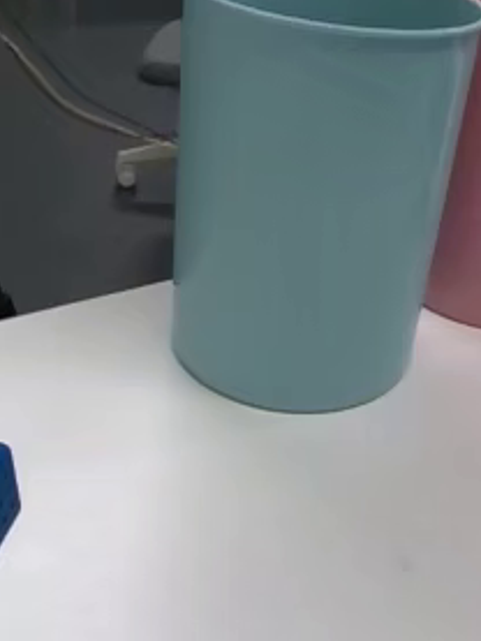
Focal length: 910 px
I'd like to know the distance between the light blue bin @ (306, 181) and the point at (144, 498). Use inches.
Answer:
It's about 5.9 inches.
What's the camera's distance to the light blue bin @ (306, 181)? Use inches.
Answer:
15.2 inches or so.
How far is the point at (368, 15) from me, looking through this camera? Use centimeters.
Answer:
Close to 47.5 centimeters.
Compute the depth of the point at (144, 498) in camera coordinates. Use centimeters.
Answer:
Its depth is about 40.4 centimeters.
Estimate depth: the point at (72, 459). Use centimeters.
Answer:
Approximately 42.1 centimeters.
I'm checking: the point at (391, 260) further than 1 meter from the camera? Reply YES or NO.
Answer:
NO.
